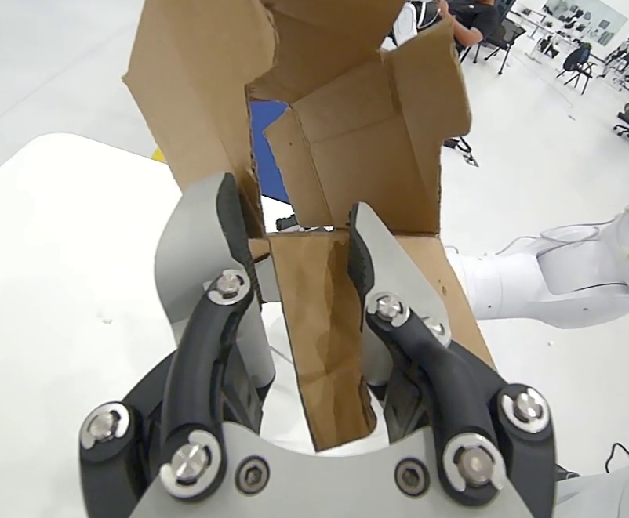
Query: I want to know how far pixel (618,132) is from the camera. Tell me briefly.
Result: It's about 5.148 m away.
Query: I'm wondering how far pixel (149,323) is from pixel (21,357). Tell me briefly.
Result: Around 0.126 m.
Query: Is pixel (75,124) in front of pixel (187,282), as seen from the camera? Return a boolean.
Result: False
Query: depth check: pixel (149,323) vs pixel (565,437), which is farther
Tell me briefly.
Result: Pixel (565,437) is the farther one.
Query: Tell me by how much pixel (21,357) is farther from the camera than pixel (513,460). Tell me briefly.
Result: It's 0.323 m deeper.
